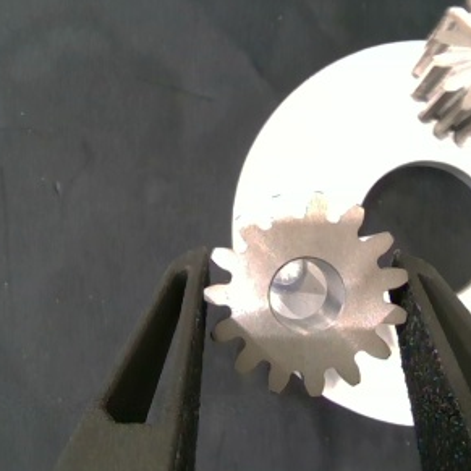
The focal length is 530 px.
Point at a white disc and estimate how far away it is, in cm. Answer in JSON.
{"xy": [342, 133], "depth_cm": 19.0}
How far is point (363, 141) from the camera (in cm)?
19.0
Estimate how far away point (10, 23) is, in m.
0.20
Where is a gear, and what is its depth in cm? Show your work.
Location: (288, 327)
Opposite edges: (223, 341), (381, 267)
Size in the image = sqrt((381 - 223)^2 + (341 - 267)^2) = 174 px
Physical size: about 3.5 cm
Distance from the camera = focal length * physical size / size in the image = 530 * 3.5 / 174 = 10.7 cm
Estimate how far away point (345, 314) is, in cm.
10.6
